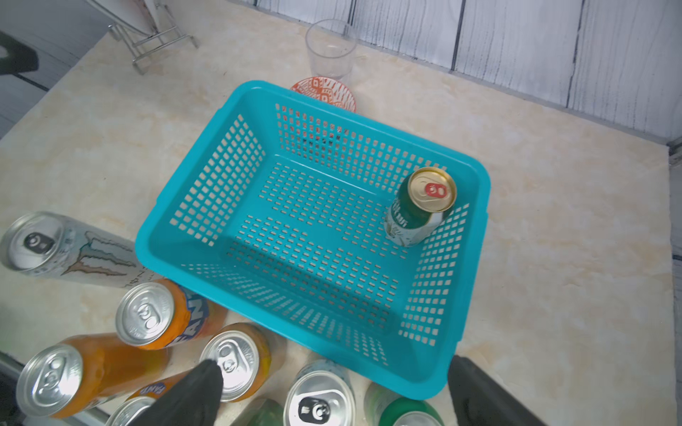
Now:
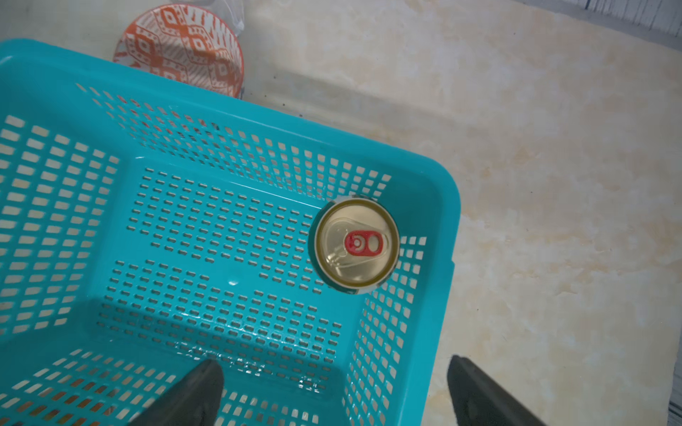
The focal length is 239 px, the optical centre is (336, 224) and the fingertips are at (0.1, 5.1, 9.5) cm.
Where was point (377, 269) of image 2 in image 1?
[442, 205]
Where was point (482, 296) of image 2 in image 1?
[505, 278]
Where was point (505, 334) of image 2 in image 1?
[526, 309]
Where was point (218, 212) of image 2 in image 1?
[319, 194]
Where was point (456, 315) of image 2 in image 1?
[486, 288]
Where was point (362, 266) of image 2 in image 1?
[433, 202]
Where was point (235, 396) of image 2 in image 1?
[319, 315]
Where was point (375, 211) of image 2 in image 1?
[440, 175]
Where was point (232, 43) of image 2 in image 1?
[348, 98]
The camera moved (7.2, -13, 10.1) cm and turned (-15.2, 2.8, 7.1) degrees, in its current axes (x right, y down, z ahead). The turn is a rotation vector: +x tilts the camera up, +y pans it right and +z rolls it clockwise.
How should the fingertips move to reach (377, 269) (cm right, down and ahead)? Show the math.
Match in image 1: (442, 205)
Lens distortion: small
Without the rotation = (442, 205) rotated by (15.2, -2.8, -7.1) degrees = (427, 126)
Disparity in y = 126 − 269 = -143 px
Pixels from centre = 126 − 224 = -98 px
Depth = (focal length × move down − pixels from centre × move ahead) / disparity = (239 × (-13) − (-98) × 10.1) / (-143) = (-3107 − (-989.8)) / (-143) = -2117.2 / (-143) = 14.8 cm
Right of the camera ≈ 2.6 cm
Down from the camera ≈ 2.6 cm
From the fingertips = (right, down, depth) − fingertips = (2.6, 2.6, 14.8) − (0.1, 5.1, 9.5) = (2.5, -2.5, 5.3) cm
Would closing now pinch that exact spot? no
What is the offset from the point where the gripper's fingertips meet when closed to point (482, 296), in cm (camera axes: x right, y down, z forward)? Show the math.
Match in image 1: (505, 278)
Lens distortion: small
Without the rotation = (505, 278) rotated by (15.2, -2.8, -7.1) degrees = (487, 194)
Disparity in y = 194 − 296 = -102 px
Pixels from centre = 194 − 224 = -30 px
Depth = (focal length × move down − pixels from centre × move ahead) / disparity = (239 × (-13) − (-30) × 10.1) / (-102) = (-3107 − (-303)) / (-102) = -2804 / (-102) = 27.5 cm
Right of the camera ≈ 16.8 cm
Down from the camera ≈ 7.7 cm
From the fingertips = (right, down, depth) − fingertips = (16.8, 7.7, 27.5) − (0.1, 5.1, 9.5) = (16.7, 2.6, 18.0) cm
Would closing now pinch that exact spot? no
